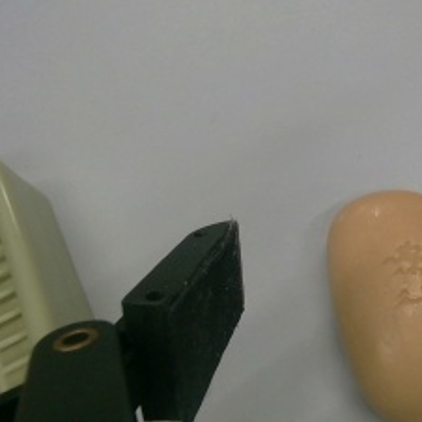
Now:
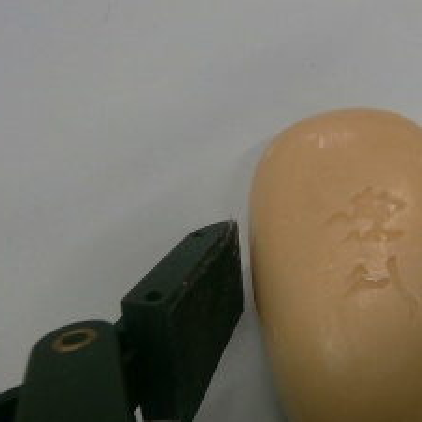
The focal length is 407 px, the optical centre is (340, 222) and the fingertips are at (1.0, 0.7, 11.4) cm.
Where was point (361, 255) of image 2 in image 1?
[405, 283]
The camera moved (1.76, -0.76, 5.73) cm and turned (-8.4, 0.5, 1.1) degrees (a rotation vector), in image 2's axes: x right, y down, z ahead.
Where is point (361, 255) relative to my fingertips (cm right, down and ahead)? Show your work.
Same point in image 1: (405, 283)
Lens distortion: small
Without the rotation = (405, 283) rotated by (8.4, -0.5, -1.1) degrees = (401, 222)
Shift in x = 401 - 361 = 40 px
Pixels from centre = 401 - 340 = 61 px
Depth = (focal length * move right - pixels from centre * move ahead) / shift = (407 * 1.76 - 61 * 5.73) / 40 = (716.32 - 349.53) / 40 = 366.79 / 40 = 9.2 cm
Right of the camera = (x - centre x) * depth / focal length = (361 - 340) * 9.2 / 407 = 0.5 cm
Down from the camera = (y - centre y) * depth / focal length = (255 - 222) * 9.2 / 407 = 0.7 cm
Offset = (right, down, depth) - fingertips = (0.5, 0.7, 9.2) - (1.0, 0.7, 11.4) = (-0.5, 0.0, -2.2) cm
Between the fingers? yes
